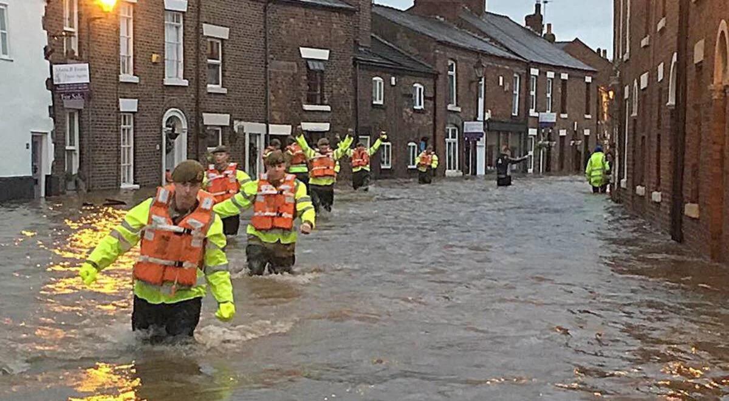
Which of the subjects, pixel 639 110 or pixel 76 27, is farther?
pixel 76 27

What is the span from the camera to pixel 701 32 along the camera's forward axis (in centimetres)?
1678

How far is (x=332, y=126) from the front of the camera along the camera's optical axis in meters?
42.2

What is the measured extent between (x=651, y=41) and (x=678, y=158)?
514 centimetres

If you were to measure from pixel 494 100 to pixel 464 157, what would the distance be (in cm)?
433

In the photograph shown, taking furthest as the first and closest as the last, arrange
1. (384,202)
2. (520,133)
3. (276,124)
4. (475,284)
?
1. (520,133)
2. (276,124)
3. (384,202)
4. (475,284)

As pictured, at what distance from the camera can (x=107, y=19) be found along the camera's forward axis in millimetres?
31625

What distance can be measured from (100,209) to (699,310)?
15.7 meters

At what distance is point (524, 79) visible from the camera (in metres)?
61.0

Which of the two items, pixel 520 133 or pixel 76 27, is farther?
pixel 520 133

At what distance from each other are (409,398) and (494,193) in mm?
29169

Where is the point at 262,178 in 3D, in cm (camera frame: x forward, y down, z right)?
(1339, -26, -122)

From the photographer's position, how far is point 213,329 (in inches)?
393

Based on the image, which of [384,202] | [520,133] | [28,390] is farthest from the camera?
[520,133]

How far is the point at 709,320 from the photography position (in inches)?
439

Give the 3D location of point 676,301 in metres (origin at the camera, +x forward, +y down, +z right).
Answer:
(12.46, 1.12, 3.46)

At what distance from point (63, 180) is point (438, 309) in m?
20.4

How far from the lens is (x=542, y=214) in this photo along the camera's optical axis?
26562mm

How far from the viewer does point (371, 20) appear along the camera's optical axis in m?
51.9

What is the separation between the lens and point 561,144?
66.5m

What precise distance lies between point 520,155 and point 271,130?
24.8 m

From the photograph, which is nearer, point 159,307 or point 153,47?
point 159,307

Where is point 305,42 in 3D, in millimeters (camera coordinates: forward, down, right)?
(40656, -5698, -2141)
